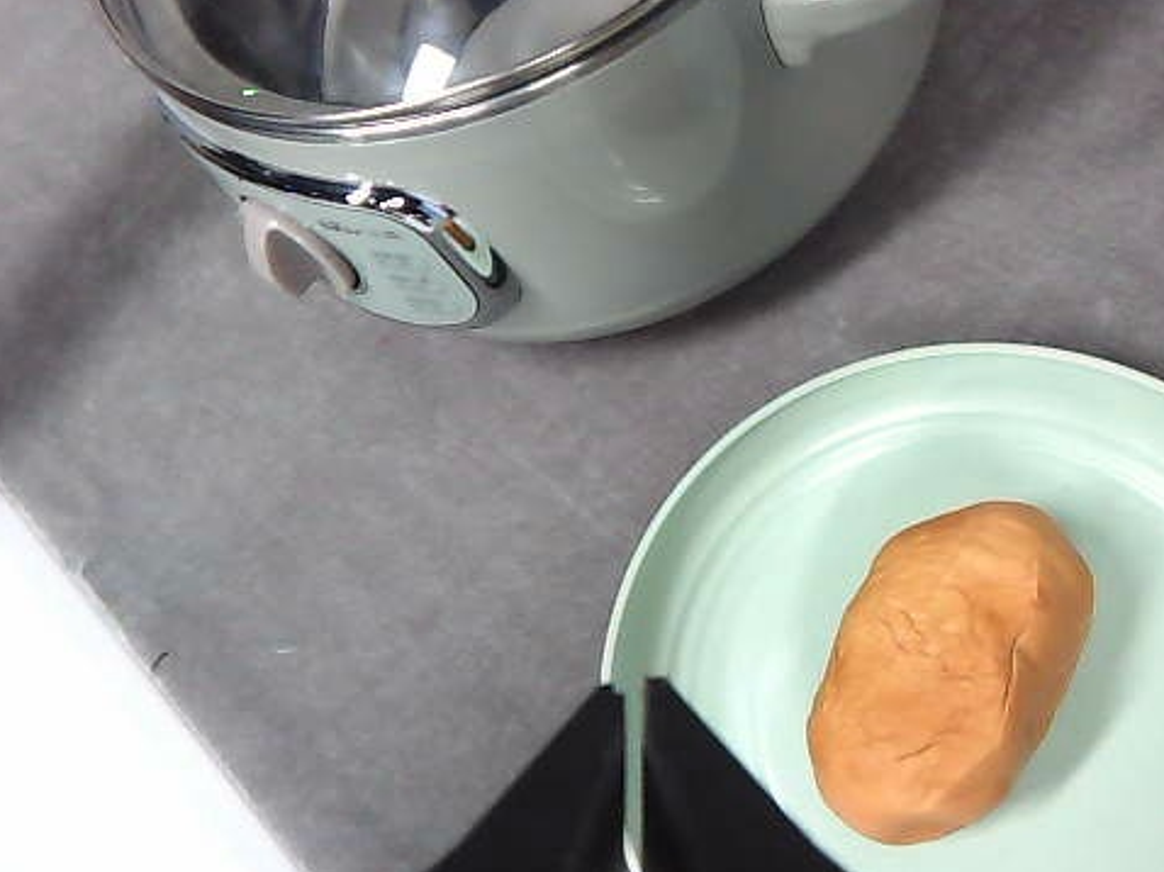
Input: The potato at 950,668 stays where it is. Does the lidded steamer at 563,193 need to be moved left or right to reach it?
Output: right
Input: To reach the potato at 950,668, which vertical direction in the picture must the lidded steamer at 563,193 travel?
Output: down
